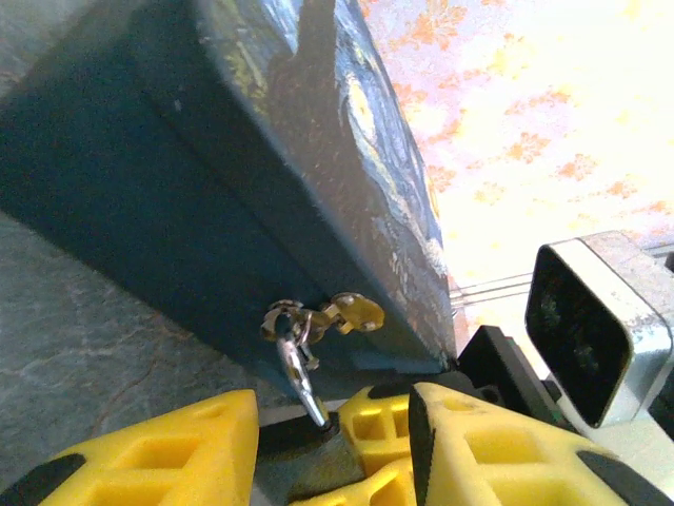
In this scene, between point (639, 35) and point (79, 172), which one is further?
point (639, 35)

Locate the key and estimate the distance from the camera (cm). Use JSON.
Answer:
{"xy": [300, 371], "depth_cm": 11.0}

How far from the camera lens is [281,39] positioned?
0.291 feet

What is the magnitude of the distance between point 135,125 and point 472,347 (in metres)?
0.152

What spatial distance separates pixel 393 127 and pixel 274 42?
0.099m

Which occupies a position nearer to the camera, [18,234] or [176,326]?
[18,234]

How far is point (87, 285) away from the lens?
116 mm

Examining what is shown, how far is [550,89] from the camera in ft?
1.558

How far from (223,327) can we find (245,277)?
0.035 meters

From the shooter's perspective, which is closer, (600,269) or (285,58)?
(285,58)

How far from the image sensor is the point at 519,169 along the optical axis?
1.903 ft

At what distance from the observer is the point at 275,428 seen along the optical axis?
4.77 inches

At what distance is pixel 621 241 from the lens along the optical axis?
0.379 feet

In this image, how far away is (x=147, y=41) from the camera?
0.217 ft

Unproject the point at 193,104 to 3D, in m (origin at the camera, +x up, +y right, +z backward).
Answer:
(0.026, -0.024, -0.071)

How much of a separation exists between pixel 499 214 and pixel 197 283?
629 millimetres

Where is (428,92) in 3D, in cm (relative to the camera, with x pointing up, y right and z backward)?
(18.8, 11.2, -47.9)

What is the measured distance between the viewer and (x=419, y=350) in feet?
0.473
